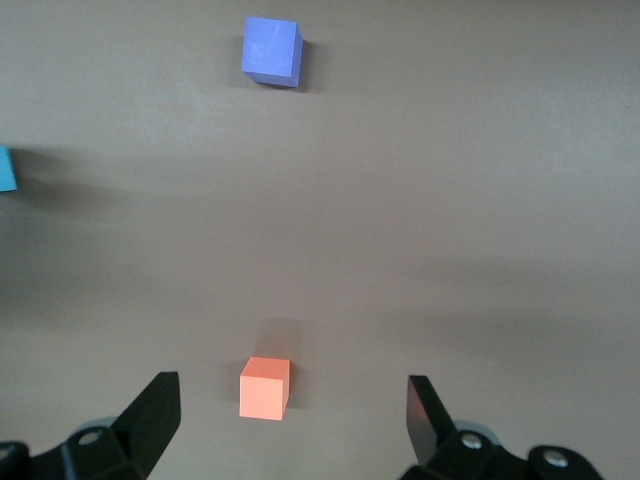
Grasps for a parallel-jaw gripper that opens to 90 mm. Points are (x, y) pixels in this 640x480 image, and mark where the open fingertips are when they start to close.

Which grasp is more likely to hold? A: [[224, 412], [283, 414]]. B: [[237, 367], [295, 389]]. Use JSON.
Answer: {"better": "B", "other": "slips"}

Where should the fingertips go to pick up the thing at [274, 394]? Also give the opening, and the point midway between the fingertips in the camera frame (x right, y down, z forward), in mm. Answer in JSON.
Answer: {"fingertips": [[236, 383], [296, 385]], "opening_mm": 88, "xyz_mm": [-82, 209, 564]}

